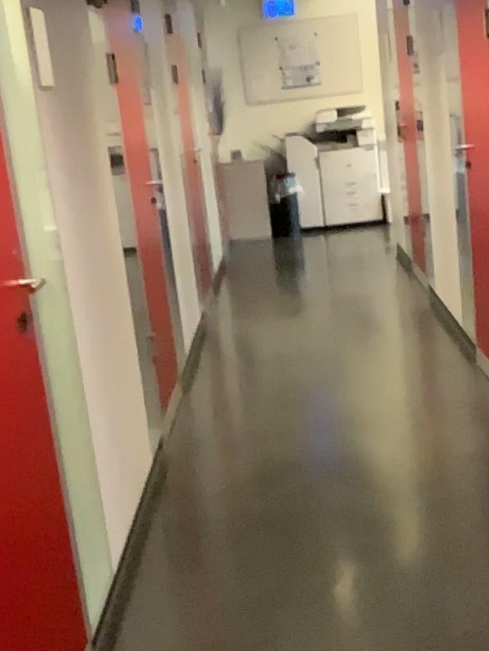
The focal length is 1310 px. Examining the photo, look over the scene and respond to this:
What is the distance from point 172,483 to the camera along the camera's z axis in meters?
4.94

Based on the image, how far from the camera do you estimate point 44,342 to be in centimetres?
323

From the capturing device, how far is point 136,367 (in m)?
4.93

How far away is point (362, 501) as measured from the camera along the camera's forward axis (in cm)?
453

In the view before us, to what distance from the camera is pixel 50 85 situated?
4.01 m

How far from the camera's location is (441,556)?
3932mm

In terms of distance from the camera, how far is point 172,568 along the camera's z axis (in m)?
4.08

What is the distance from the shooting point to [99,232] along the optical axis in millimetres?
4517
